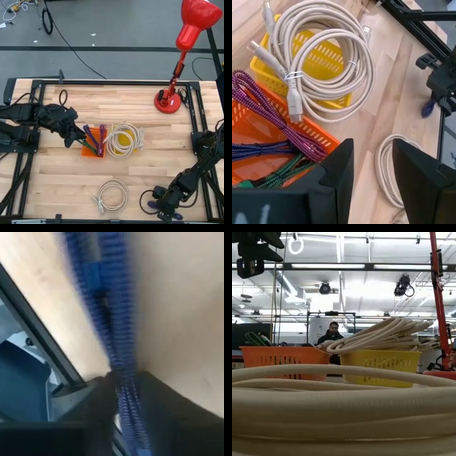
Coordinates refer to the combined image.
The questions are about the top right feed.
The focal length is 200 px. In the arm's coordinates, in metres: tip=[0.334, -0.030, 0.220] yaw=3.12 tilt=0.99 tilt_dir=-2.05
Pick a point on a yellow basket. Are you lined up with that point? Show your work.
Yellow basket: at (320, 59)
Spot straight below the gripper: (272, 193)
Offset right in the image ≈ 0.033 m
Offset up in the image ≈ 0.232 m
Image right, in the arm's axes = (cos(yaw), sin(yaw)) = (cos(3.12), sin(3.12)) = (-1.000, 0.022)
Image up, in the arm's axes = (-sin(yaw), cos(yaw)) = (-0.022, -1.000)
Move = offset right * image right + offset up * image up = 0.033 * (-1.000, 0.022) + 0.232 * (-0.022, -1.000) = (-0.038, -0.231) m
Target = tip + move = (0.334, -0.030) + (-0.038, -0.231) = (0.296, -0.261) m
Length of the move = sqrt((-0.038)^2 + (-0.231)^2) = 0.234 m
Lined up (within 0.02 m)? 0.234 >= 0.02, so no
